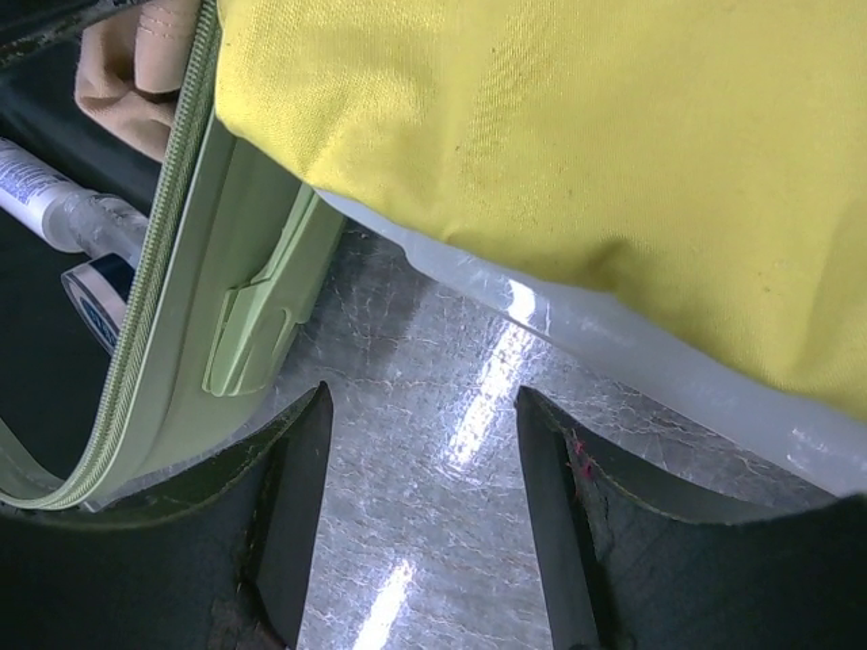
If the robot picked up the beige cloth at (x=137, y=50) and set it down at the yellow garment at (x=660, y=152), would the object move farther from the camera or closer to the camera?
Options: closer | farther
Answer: closer
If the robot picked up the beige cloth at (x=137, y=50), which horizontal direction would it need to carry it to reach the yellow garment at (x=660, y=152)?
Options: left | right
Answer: right
